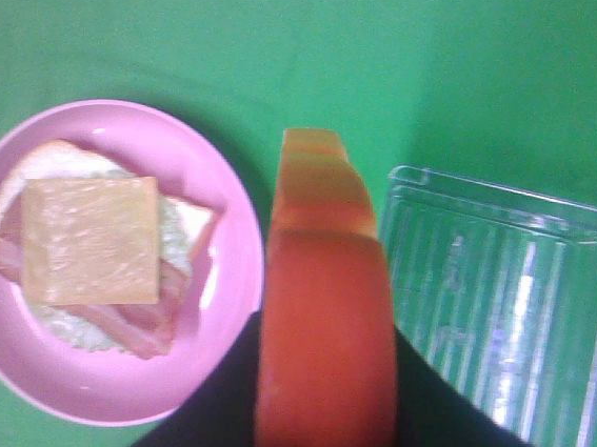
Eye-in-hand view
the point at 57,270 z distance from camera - 34.6 centimeters
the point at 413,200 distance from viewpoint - 34.9 centimeters
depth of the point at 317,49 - 36.1 centimeters
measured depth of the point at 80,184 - 35.1 centimeters
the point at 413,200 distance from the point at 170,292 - 16.9 centimeters
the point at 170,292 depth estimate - 33.9 centimeters
